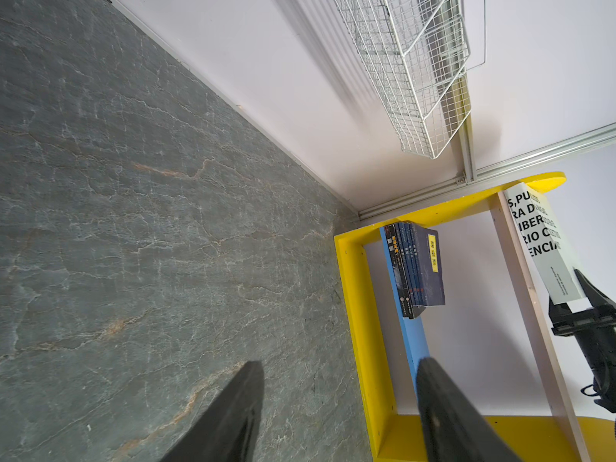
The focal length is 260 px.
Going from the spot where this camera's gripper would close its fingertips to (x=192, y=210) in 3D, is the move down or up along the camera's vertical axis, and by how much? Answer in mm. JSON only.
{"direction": "up", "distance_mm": 76}

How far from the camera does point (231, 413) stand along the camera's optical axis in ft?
0.25

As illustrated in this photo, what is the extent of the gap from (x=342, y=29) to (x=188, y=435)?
509 mm

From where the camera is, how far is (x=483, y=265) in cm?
70.4

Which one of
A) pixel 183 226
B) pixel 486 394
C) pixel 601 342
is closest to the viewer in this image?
pixel 183 226

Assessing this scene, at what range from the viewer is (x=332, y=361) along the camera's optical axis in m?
0.55

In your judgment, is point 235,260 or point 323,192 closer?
point 235,260

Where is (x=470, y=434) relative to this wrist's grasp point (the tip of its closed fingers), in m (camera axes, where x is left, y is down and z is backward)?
(-0.028, -0.006, 0.038)

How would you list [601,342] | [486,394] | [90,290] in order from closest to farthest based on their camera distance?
1. [90,290]
2. [601,342]
3. [486,394]

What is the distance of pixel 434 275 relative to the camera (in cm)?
62.1

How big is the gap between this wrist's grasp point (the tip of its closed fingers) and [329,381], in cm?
49.7

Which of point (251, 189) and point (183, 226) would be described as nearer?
point (183, 226)

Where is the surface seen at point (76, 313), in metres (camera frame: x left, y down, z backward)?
(0.200, 0.068, -0.252)

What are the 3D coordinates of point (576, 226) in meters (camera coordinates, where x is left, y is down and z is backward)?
(-0.727, -0.012, -0.624)

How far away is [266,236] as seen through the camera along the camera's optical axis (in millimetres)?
487

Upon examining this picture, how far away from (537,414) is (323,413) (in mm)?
555

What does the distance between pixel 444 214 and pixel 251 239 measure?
482mm

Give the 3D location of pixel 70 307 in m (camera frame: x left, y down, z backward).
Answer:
(0.204, 0.062, -0.250)

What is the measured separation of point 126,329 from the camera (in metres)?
0.28

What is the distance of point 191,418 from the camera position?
0.998ft

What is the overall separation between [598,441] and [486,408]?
22.6cm

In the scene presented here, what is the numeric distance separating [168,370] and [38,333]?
0.371ft

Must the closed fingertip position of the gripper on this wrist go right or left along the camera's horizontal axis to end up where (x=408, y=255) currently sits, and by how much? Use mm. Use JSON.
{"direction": "right", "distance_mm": 224}

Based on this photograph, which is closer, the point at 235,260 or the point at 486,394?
the point at 235,260

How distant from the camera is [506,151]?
68.5 centimetres

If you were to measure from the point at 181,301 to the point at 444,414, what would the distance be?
0.32 metres

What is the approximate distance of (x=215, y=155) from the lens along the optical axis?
0.43 metres
